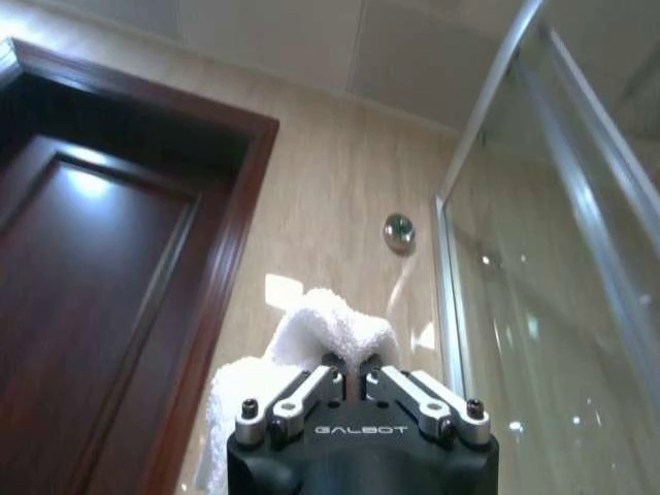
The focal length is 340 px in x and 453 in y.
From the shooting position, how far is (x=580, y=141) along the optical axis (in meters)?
0.512

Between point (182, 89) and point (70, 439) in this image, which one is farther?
point (182, 89)

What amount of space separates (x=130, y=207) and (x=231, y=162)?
0.987 ft

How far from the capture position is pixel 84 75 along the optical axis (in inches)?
38.75

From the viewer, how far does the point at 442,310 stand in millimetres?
809

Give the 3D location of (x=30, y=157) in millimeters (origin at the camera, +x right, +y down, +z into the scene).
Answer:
(-875, -204, 956)

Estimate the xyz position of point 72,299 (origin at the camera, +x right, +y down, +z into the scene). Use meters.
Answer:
(-0.615, 0.084, 0.779)

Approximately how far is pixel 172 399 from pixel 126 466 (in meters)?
0.142

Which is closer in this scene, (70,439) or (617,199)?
(617,199)

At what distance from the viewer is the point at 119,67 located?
3.495ft

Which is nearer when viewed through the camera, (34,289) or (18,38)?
(34,289)

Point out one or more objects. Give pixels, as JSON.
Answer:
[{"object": "towel", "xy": [328, 323]}, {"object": "glass shower partition", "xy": [557, 259]}]

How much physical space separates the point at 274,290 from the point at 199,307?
0.545 feet

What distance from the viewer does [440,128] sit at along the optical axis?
1.230 m

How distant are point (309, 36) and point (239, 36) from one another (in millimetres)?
245

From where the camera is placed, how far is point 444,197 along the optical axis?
3.167ft

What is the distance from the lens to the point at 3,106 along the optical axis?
3.037ft

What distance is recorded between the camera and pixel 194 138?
102.5 cm
